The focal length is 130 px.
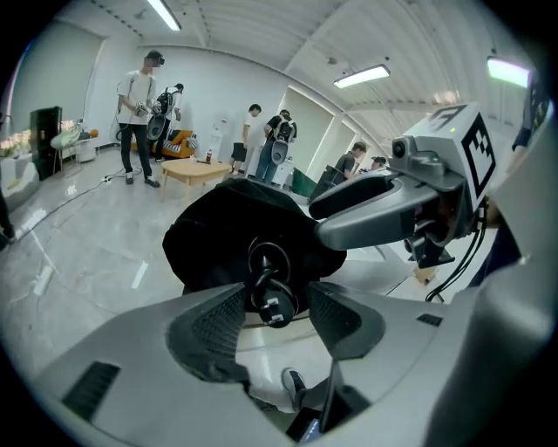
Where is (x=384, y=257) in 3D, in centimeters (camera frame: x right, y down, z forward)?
(42.1, 14.8, 42.4)

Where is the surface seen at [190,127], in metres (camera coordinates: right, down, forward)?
(-2.072, -2.243, 2.419)

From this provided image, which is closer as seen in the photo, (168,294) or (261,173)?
(168,294)

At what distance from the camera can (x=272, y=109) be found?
268.7cm

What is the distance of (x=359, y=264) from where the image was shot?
301mm

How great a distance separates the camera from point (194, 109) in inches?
87.24

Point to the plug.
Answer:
(274,308)

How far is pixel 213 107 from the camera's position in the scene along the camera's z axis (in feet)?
7.611

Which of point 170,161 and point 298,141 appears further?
point 298,141

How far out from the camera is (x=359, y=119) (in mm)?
3000

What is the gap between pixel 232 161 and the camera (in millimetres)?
2694

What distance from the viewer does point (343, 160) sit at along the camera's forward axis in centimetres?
182.2

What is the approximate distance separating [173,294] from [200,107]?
11.990 ft

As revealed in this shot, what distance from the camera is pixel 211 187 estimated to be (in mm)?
2084

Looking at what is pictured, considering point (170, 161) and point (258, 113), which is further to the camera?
point (258, 113)

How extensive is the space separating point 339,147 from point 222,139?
352.1cm

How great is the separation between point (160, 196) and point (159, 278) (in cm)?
104.7

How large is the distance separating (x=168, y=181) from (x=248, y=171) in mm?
1752
